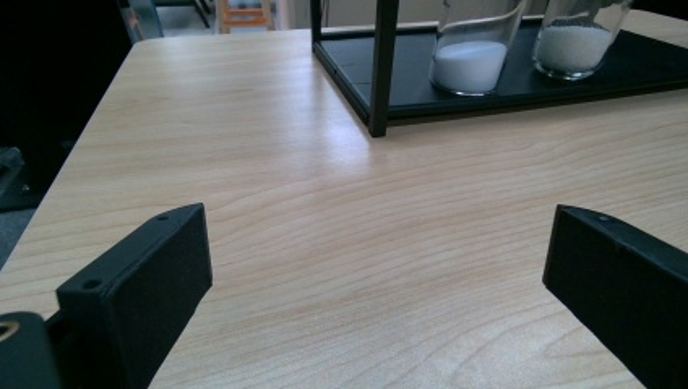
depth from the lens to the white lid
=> 28.6 cm
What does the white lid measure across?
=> 3.7 cm
